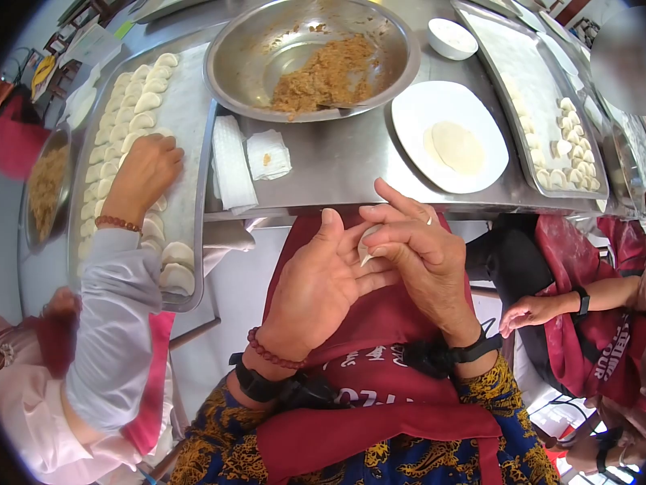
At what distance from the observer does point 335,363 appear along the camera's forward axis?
0.914ft

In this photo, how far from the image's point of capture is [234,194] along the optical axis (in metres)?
0.291

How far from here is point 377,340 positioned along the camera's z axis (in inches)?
11.57

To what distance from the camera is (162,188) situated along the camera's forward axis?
245 millimetres

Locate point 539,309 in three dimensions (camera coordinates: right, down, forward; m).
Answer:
(0.426, 0.133, 0.337)

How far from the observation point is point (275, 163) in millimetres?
303

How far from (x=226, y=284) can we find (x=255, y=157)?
0.696 m

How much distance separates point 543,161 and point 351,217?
1.284ft

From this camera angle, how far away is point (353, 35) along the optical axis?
30.1 cm

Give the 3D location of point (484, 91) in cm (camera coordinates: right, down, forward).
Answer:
(29.2, -27.9, 32.1)

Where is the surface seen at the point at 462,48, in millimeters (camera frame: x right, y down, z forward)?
(242, -347, 285)

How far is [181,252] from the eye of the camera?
0.923 feet

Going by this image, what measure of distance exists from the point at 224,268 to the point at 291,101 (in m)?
0.738

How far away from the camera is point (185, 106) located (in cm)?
32.2

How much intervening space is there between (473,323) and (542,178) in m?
0.292

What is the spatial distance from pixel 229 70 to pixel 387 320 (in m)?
0.432

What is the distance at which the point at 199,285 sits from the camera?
0.275 meters
